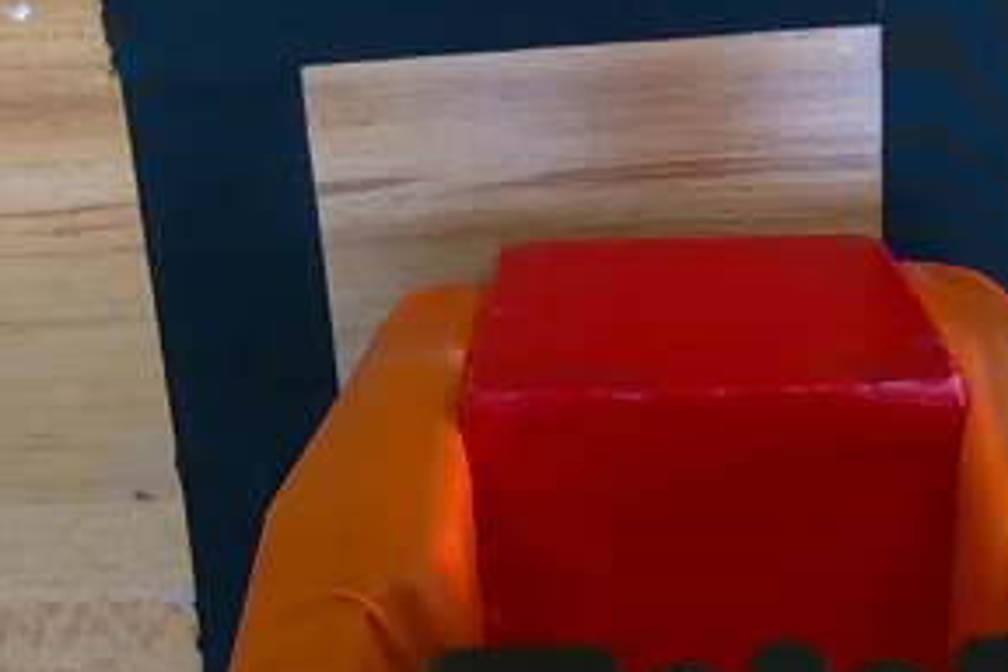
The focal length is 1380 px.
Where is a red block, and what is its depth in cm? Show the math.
Position in the image: (708, 428)
Edge pixels: (470, 462), (953, 462)
Span in the image = 953 − 470 = 483 px
True span ≈ 3.9 cm
Depth = focal length × true span ÷ span in the image = 1380 × 3.9 ÷ 483 = 11.1 cm
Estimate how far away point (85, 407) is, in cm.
15.9
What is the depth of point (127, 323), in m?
0.156
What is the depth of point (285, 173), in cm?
15.2
